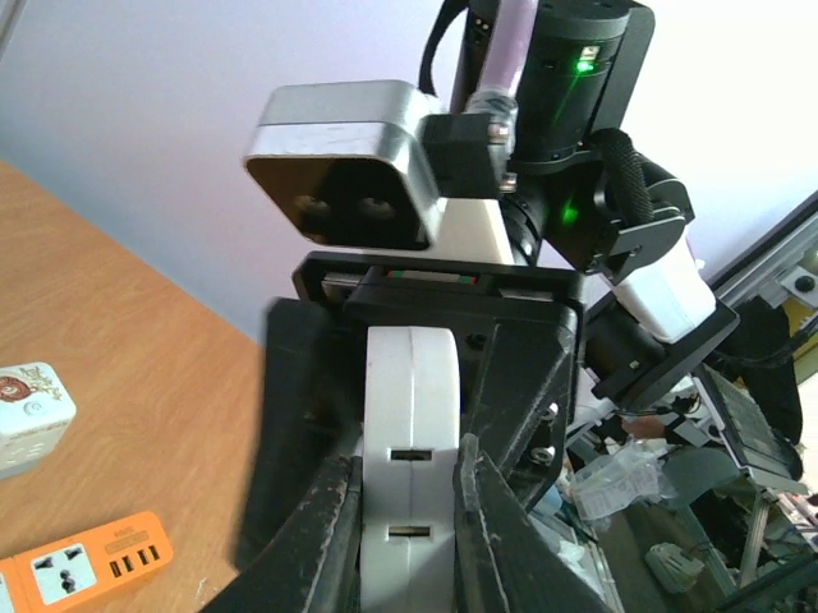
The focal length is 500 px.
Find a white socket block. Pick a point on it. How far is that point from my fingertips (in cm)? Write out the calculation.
Where the fingertips would meet: at (408, 479), depth ≈ 9.5 cm
White socket block: at (409, 396), depth ≈ 8.6 cm
Ahead = object depth − fingertip depth = 8.6 − 9.5 = -0.9 cm
Right of the fingertips ≈ 0.0 cm
Down from the fingertips ≈ -1.8 cm
Straight-line distance = √(ahead² + right² + down²) = √((-0.9)² + 0.0² + (-1.8)²) = 2.0 cm
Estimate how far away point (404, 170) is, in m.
0.110
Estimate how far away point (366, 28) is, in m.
0.632
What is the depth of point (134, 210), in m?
0.735
